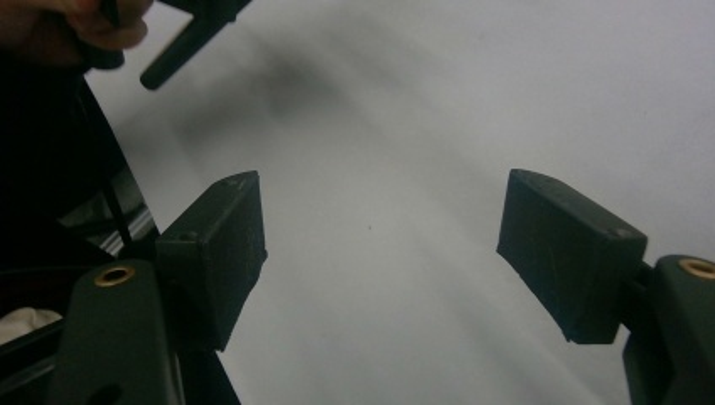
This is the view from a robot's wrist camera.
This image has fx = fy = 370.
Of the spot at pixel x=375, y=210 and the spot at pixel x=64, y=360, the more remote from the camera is the spot at pixel x=375, y=210.
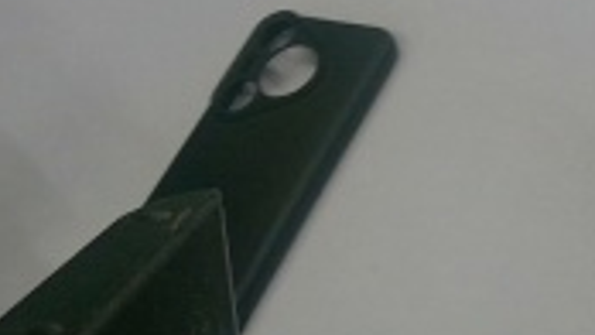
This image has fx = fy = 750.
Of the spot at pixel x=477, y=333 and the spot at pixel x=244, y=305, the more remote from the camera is the spot at pixel x=244, y=305.
